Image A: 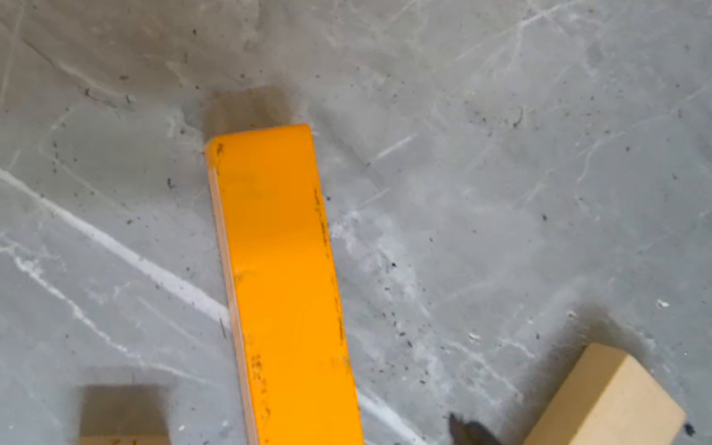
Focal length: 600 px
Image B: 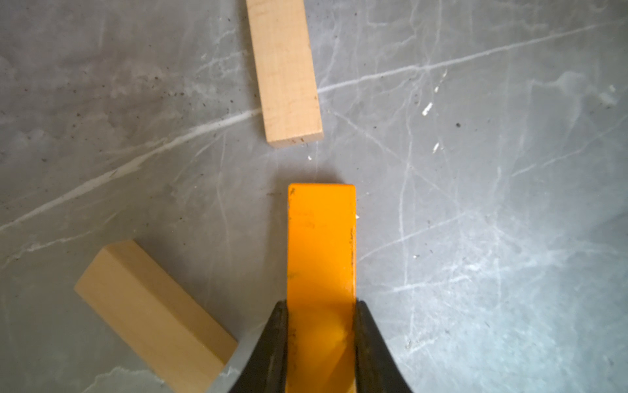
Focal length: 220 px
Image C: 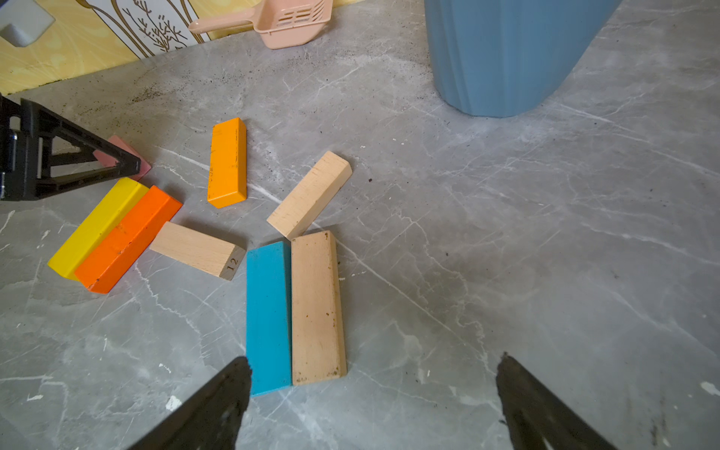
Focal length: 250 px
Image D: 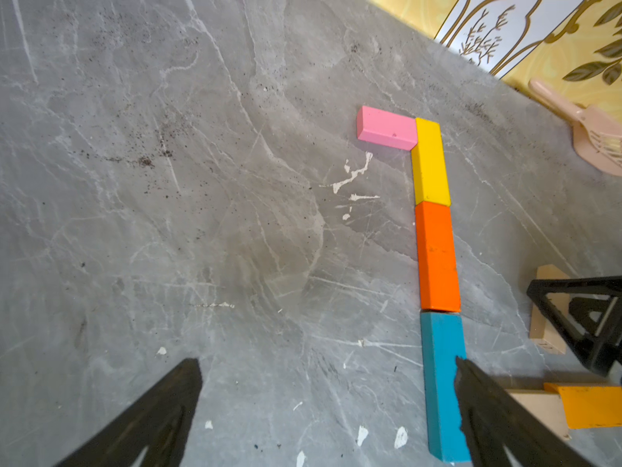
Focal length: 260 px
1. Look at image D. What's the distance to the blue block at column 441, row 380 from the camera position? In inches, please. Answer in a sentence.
The camera sees the blue block at column 441, row 380 at a depth of 7.4 inches.
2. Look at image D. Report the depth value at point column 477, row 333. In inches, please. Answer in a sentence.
The camera sees point column 477, row 333 at a depth of 8.8 inches.
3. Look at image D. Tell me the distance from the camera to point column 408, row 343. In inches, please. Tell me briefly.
The depth of point column 408, row 343 is 8.1 inches.
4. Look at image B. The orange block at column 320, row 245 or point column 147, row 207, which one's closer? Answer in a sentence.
Comparing point column 147, row 207 and the orange block at column 320, row 245, the smaller distance from the camera belongs to the orange block at column 320, row 245.
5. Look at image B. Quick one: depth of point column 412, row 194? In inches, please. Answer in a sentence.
In camera coordinates, point column 412, row 194 has a depth of 3.9 inches.
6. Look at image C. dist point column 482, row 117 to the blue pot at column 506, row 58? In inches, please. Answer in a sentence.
From point column 482, row 117 to the blue pot at column 506, row 58 it is 2.5 inches.
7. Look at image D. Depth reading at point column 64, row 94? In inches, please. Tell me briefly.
The depth of point column 64, row 94 is 7.8 inches.
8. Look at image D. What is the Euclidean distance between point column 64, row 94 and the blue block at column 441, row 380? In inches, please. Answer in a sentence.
Going straight from point column 64, row 94 to the blue block at column 441, row 380 covers 13.4 inches.
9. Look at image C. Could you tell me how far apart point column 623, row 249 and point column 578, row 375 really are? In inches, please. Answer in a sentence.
Between point column 623, row 249 and point column 578, row 375, the distance is 3.3 inches.
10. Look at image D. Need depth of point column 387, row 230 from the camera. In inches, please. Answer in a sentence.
Seen from the camera, point column 387, row 230 lies at a depth of 9.1 inches.
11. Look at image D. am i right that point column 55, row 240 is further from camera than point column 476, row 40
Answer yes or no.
no
